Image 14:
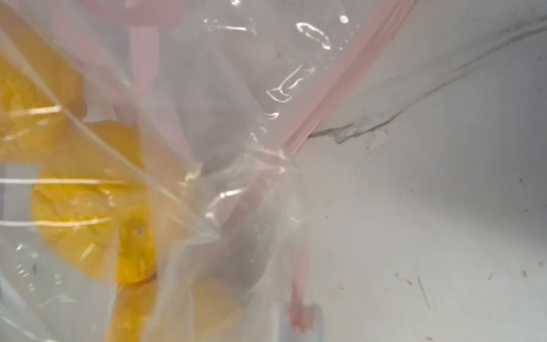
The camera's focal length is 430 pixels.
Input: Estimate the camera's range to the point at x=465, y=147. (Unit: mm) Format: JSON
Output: {"result_mm": 162}
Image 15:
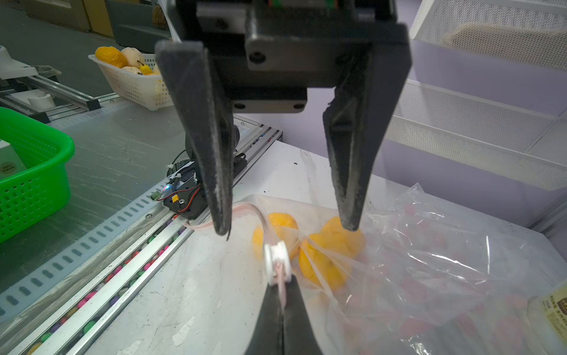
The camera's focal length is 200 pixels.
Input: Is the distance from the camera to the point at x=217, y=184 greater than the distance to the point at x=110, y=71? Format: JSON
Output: {"result": false}
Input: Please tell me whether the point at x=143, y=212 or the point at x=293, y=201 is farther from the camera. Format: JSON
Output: {"result": "point at x=293, y=201"}
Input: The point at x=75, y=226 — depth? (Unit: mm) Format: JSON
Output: {"result_mm": 317}
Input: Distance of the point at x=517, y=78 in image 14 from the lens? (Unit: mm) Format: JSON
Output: {"result_mm": 150}
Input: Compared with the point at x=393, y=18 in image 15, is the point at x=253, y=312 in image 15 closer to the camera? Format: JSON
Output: {"result": false}
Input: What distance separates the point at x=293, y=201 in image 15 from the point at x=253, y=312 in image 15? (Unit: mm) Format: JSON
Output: {"result_mm": 217}
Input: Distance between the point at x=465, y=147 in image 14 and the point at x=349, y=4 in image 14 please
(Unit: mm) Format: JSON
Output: {"result_mm": 77}
